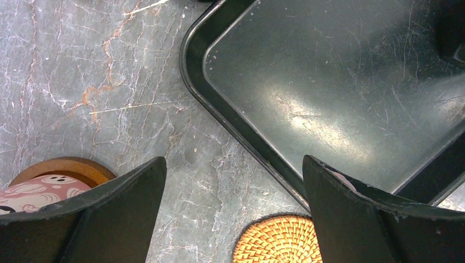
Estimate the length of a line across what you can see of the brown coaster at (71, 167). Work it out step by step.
True size ≈ 7.3 cm
Edges: (22, 171), (112, 172)
Size in the image = sqrt((112 - 22)^2 + (172 - 171)^2) = 90 px
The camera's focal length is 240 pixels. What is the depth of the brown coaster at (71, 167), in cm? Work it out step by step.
Depth = focal length * true size / size in the image = 240 * 7.3 / 90 = 19.5 cm
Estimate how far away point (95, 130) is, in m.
0.207
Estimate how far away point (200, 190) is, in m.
0.214
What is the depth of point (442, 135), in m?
0.212
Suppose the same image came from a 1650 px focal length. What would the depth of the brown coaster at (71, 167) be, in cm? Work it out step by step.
Depth = focal length * true size / size in the image = 1650 * 7.3 / 90 = 133.8 cm
